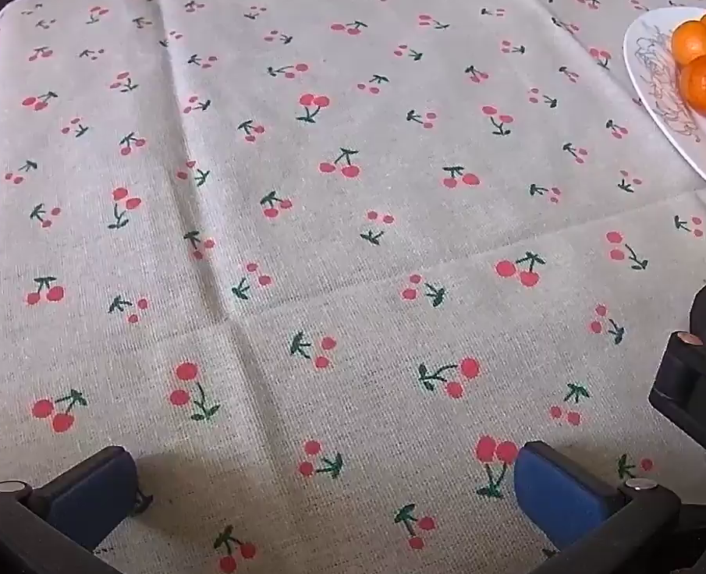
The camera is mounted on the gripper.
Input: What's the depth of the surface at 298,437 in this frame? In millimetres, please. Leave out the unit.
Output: 159
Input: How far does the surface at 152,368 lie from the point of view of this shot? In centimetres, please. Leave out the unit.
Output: 16.8
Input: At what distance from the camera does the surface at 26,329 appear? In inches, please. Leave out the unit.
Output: 6.8
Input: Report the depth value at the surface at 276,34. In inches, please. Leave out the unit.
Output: 10.6
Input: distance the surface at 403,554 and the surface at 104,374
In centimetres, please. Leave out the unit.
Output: 10.3
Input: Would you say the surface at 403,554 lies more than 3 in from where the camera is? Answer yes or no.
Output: Yes.
